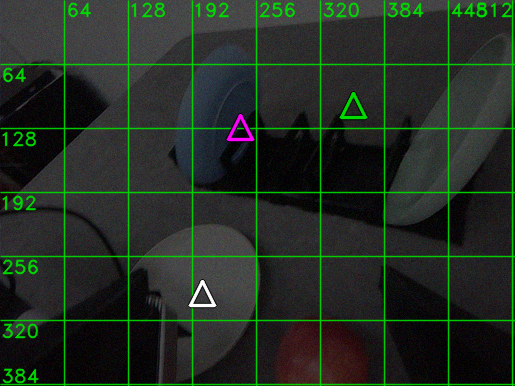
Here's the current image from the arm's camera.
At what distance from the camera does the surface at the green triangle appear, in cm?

It's about 58.7 cm away.

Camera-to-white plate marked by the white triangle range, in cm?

That's 46.0 cm.

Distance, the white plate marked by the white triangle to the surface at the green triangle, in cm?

They're about 37.1 cm apart.

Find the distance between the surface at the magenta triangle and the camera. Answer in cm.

Estimated at 53.2 cm.

